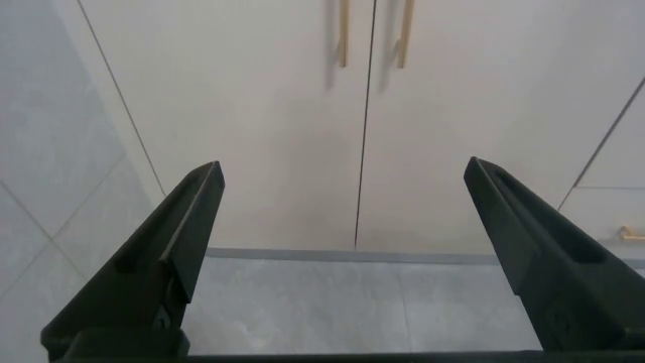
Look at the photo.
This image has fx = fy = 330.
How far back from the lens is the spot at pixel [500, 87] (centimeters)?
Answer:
48.9 centimeters
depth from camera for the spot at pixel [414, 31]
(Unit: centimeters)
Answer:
44.5 centimeters
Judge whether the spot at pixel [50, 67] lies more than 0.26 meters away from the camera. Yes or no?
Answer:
yes
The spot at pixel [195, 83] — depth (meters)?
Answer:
0.512 meters
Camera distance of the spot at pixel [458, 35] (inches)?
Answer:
17.5 inches
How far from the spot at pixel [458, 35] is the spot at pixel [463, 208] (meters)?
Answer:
0.348 meters
